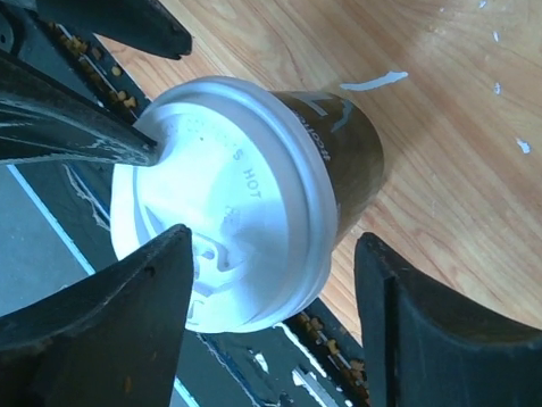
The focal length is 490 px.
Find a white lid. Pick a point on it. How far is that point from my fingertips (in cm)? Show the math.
Where the fingertips would meet: at (272, 237), depth ≈ 14.9 cm
White lid: at (238, 181), depth ≈ 15.1 cm
Ahead = object depth − fingertip depth = 15.1 − 14.9 = 0.2 cm
Right of the fingertips ≈ -1.1 cm
Down from the fingertips ≈ -1.7 cm
Total distance = √(ahead² + right² + down²) = √(0.2² + (-1.1)² + (-1.7)²) = 2.0 cm
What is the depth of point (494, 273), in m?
0.222
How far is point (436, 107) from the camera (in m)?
0.216
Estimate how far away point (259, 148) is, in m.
0.144
